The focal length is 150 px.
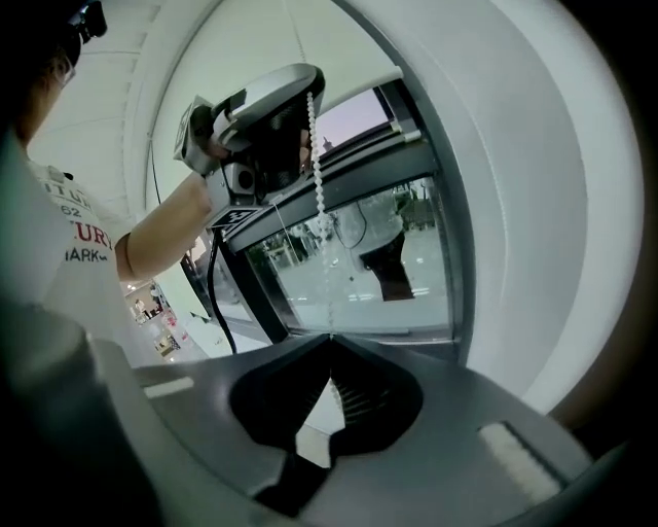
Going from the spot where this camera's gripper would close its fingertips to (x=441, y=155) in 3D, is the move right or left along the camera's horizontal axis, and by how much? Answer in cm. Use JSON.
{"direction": "right", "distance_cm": 21.3}

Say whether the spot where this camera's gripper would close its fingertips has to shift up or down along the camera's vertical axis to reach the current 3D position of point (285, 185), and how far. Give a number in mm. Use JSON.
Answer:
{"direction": "up", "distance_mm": 137}

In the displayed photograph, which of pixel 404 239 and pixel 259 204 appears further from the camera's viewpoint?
pixel 404 239

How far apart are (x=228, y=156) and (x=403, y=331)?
2.418ft

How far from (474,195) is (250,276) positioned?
2.920 feet

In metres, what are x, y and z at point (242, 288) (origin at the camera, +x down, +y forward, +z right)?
(0.142, 0.713, -0.464)

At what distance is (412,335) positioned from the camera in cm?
55.9

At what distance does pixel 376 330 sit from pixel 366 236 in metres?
0.442

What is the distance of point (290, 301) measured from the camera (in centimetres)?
80.8

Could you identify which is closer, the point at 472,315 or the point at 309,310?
the point at 472,315

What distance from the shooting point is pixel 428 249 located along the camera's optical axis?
1.427 ft

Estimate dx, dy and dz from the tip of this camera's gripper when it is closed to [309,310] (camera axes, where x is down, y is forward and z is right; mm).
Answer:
(202, 664, -117)

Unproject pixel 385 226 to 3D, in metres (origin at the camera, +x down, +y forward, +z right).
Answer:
(-0.102, 0.458, 0.155)

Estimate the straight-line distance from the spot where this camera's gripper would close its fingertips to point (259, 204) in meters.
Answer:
0.157

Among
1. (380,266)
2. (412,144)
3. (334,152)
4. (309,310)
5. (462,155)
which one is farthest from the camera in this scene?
(309,310)

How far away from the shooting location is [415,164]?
0.889ft

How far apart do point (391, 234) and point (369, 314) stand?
14.39 inches

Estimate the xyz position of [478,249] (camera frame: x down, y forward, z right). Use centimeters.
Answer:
(-2.1, 23.9, 28.1)

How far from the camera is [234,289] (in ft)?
2.388

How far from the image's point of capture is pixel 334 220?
50.5cm

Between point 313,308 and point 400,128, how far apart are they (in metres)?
0.756

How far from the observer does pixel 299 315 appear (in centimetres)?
82.5

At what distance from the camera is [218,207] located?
133 millimetres

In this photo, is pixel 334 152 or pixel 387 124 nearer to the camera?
pixel 387 124

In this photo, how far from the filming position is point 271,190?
0.539ft

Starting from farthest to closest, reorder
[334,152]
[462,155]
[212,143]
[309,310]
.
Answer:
[309,310] > [334,152] > [462,155] > [212,143]

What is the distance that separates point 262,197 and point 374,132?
285mm
